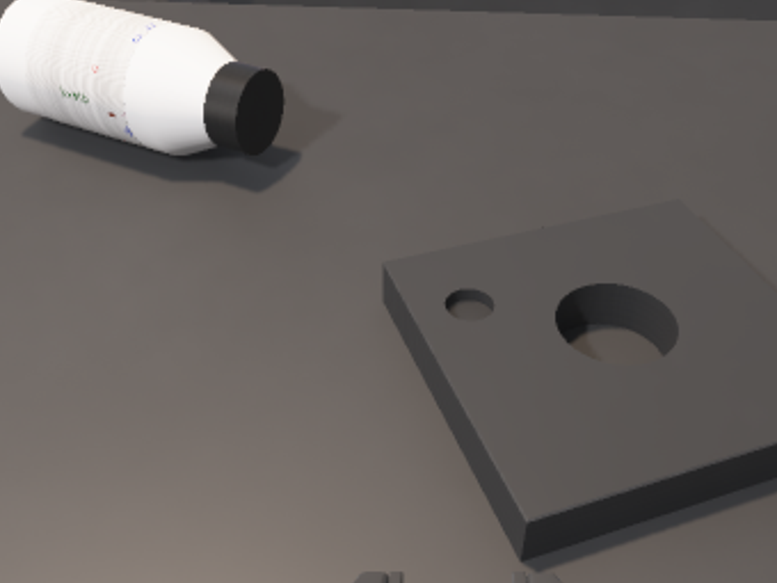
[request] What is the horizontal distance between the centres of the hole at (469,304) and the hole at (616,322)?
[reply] Roughly 4 centimetres
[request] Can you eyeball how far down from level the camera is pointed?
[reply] Roughly 40 degrees
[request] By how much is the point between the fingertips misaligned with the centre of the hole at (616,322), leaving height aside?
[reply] Roughly 14 centimetres
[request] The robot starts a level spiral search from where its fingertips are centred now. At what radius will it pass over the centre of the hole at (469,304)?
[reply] Roughly 13 centimetres
